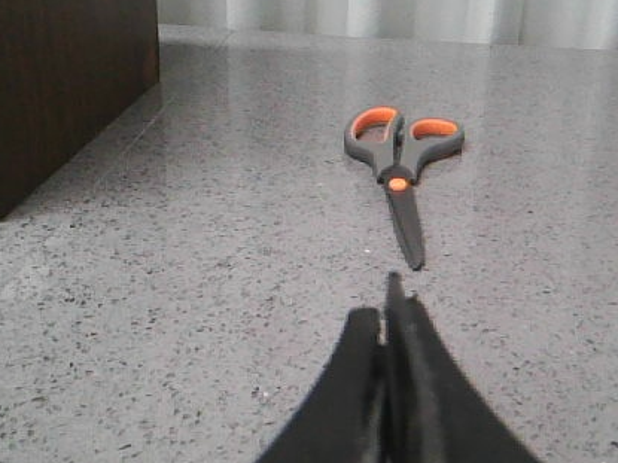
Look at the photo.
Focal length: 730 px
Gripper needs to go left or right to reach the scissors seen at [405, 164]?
Confirmed: right.

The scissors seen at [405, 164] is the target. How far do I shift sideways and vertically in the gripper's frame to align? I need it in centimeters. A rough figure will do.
The gripper should go 1 centimeter right and 8 centimeters down.

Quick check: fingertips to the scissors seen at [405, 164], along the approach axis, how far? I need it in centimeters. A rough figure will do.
That'd be 31 centimeters.

